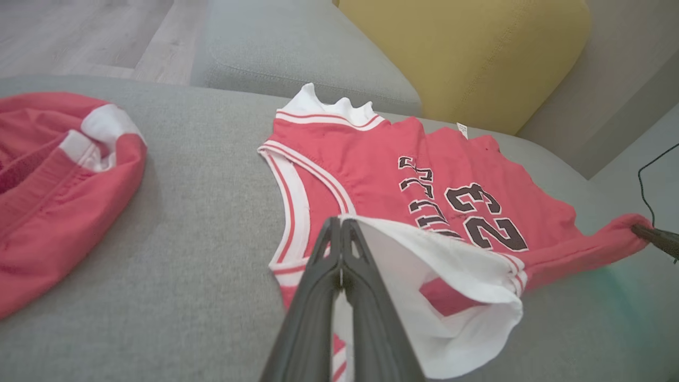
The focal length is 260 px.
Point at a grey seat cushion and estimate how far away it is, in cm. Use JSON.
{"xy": [279, 44], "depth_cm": 57.1}
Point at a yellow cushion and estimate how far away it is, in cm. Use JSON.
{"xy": [484, 53], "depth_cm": 59.1}
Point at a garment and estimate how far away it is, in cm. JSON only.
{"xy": [71, 141], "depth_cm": 16.6}
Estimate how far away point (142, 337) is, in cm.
14.1
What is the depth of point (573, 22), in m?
0.557
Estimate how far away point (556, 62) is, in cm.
61.7
